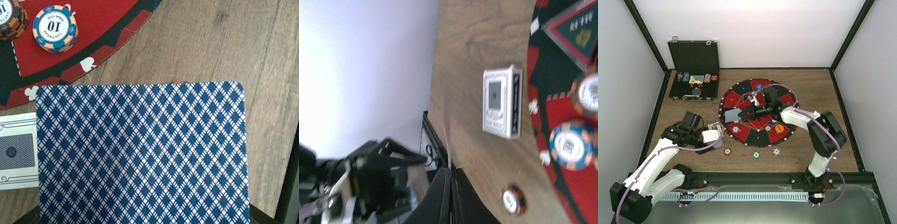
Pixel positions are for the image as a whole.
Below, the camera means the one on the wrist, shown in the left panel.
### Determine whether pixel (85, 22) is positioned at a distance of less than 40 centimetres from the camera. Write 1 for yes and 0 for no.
1

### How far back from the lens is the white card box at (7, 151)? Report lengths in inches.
That's 7.6 inches.

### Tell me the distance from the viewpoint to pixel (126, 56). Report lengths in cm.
About 21.6 centimetres from the camera.

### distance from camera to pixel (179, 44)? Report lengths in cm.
About 21.4 centimetres.

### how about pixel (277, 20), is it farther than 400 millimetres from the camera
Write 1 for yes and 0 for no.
0

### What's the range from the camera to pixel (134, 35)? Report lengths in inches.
Maybe 8.6 inches.

